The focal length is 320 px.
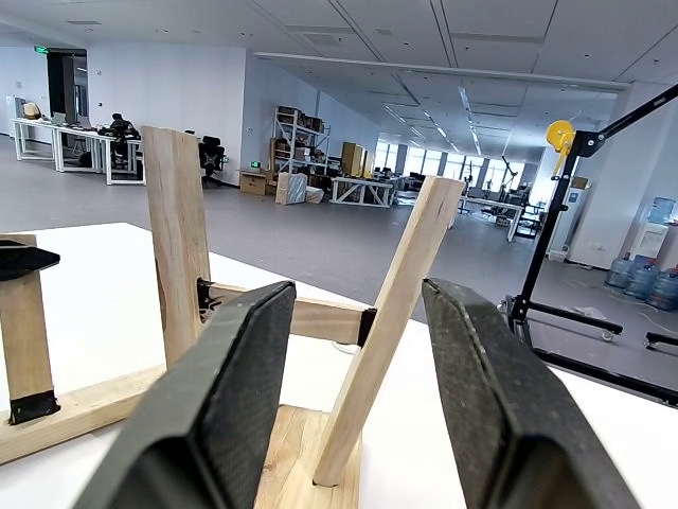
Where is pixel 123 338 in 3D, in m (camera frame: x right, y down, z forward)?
(-0.266, 0.079, 0.374)

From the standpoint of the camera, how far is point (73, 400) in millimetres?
265

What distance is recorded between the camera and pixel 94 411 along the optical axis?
0.26 metres

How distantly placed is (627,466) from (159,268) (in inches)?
17.31

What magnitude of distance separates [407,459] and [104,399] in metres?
0.26

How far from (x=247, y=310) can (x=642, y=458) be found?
438mm

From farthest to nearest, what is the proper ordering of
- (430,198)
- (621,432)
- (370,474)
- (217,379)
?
1. (621,432)
2. (370,474)
3. (430,198)
4. (217,379)

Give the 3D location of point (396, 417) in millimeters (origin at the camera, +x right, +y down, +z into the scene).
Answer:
(45, 147, 322)

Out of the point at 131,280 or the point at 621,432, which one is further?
the point at 131,280

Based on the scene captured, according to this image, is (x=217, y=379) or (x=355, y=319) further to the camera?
(x=355, y=319)

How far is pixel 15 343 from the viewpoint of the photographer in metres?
0.22

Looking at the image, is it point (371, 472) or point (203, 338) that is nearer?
point (203, 338)

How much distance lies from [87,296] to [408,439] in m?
0.47

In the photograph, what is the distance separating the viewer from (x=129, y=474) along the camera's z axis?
45mm

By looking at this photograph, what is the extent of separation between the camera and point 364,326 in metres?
0.21

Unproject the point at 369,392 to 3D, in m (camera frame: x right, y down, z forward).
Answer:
(0.011, 0.078, 0.204)

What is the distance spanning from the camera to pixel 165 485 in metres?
0.05

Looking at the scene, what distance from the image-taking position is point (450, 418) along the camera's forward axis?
7.7 centimetres

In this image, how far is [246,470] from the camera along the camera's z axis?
6.7cm

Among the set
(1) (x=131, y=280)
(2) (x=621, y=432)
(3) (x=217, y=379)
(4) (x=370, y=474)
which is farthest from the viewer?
(1) (x=131, y=280)

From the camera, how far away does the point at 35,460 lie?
0.23 metres

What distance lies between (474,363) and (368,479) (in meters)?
0.24

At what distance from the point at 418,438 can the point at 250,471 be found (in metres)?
0.27
